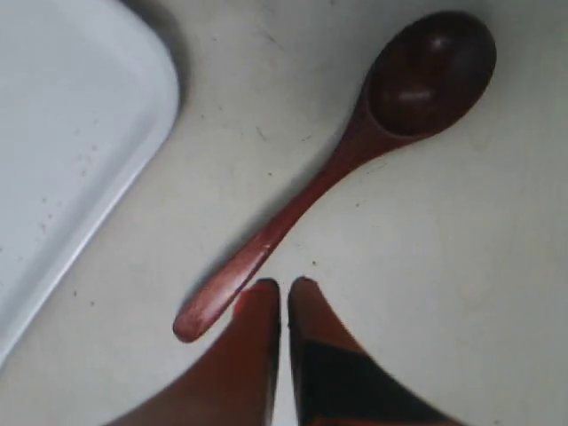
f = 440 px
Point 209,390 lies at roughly 67 mm from the camera.
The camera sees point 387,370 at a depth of 196 mm.
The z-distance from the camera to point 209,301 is 194 mm.
